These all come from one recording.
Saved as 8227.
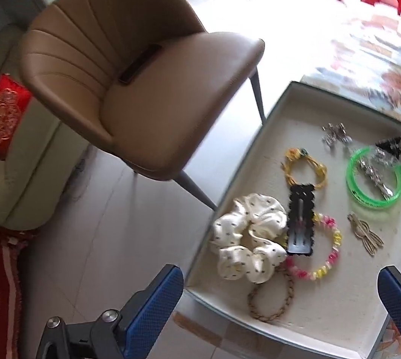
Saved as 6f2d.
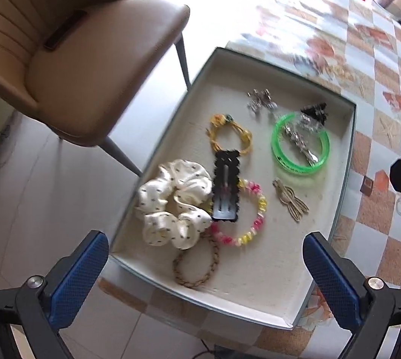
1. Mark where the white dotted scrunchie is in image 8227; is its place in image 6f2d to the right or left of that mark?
left
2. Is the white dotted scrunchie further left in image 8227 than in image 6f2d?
no
